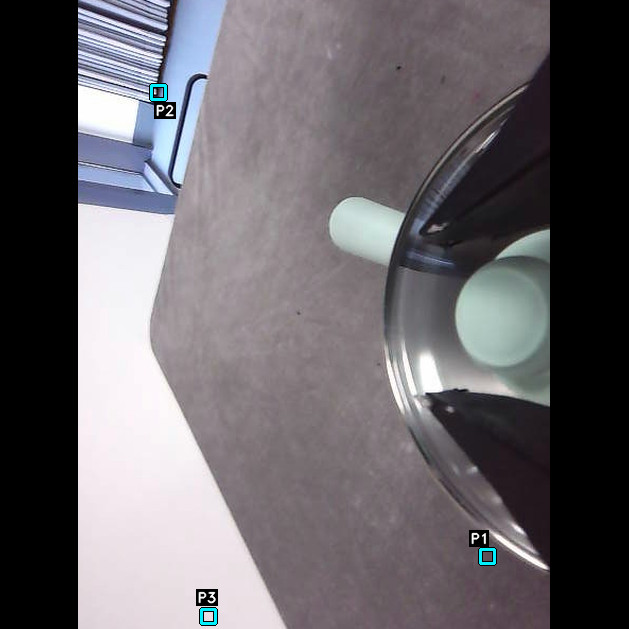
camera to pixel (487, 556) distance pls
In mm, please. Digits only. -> 326
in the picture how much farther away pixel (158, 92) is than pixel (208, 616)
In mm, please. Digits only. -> 2483
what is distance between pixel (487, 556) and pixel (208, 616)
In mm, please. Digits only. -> 320
